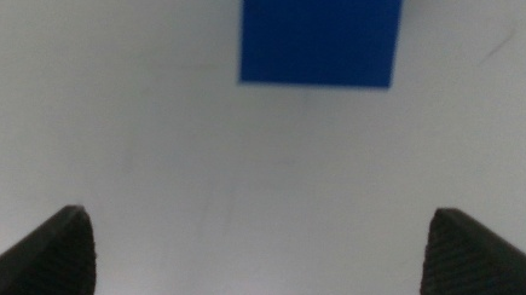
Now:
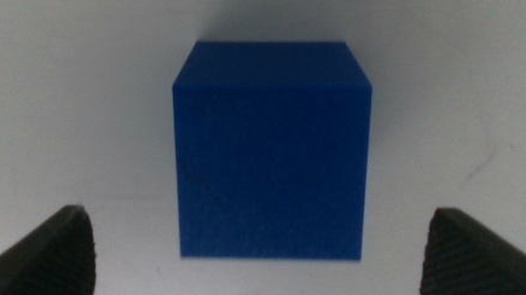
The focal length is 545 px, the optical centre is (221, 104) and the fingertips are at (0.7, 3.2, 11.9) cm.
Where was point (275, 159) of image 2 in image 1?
out of view
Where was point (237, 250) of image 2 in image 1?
[287, 74]
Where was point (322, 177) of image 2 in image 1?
[363, 7]
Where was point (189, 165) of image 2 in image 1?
out of view
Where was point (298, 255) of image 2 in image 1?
[337, 81]
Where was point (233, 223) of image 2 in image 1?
[286, 47]
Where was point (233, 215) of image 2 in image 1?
[286, 40]
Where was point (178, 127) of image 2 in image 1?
out of view
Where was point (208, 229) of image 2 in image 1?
[264, 52]
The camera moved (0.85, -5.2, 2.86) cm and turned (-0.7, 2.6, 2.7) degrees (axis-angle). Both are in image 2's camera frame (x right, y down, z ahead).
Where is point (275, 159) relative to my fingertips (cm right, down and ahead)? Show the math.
Match in image 1: out of view, so can't triangulate
Depth by eye: about 13.9 cm
Right of the camera = (x - centre x) * depth / focal length = (275 - 221) * 13.9 / 545 = 1.4 cm
Down from the camera = (y - centre y) * depth / focal length = (159 - 104) * 13.9 / 545 = 1.4 cm
Offset = (right, down, depth) - fingertips = (1.4, 1.4, 13.9) - (0.7, 3.2, 11.9) = (0.7, -1.8, 2.0) cm
Would closing now pinch that exact spot? no
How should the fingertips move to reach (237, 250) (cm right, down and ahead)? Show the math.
Match in image 1: (287, 74)
Lens distortion: small
Corrected for the turn = (287, 74) rotated by (0.7, -2.6, -2.7) degrees = (260, 65)
Shift in y = 65 - 250 = -185 px
Pixels from centre = 65 - 104 = -39 px
Depth = (focal length * move down - pixels from centre * move ahead) / shift = (545 * (-5.2) - (-39) * 2.86) / (-185) = (-2834 - (-111.54)) / (-185) = -2722.46 / (-185) = 14.7 cm
Right of the camera = (x - centre x) * depth / focal length = (237 - 221) * 14.7 / 545 = 0.4 cm
Down from the camera = (y - centre y) * depth / focal length = (250 - 104) * 14.7 / 545 = 3.9 cm
Offset = (right, down, depth) - fingertips = (0.4, 3.9, 14.7) - (0.7, 3.2, 11.9) = (-0.3, 0.7, 2.8) cm
Would closing now pinch that exact spot? no
